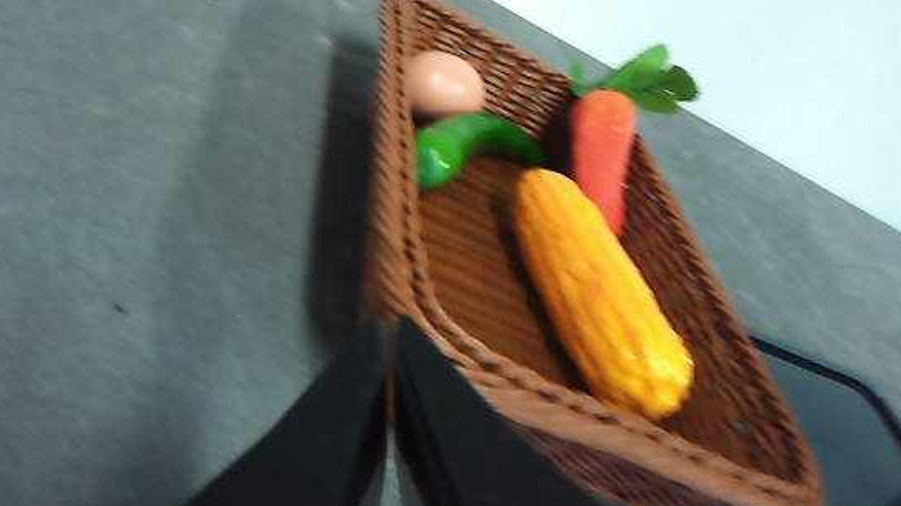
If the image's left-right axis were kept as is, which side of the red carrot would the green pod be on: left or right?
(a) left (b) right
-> a
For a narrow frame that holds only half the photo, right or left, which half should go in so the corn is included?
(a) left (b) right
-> b
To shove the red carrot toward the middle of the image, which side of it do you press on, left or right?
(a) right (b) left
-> a
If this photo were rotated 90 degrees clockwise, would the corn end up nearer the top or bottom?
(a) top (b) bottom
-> b
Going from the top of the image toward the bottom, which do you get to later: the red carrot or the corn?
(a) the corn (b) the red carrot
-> a
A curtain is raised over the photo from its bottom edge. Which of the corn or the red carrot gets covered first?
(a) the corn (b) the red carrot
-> a
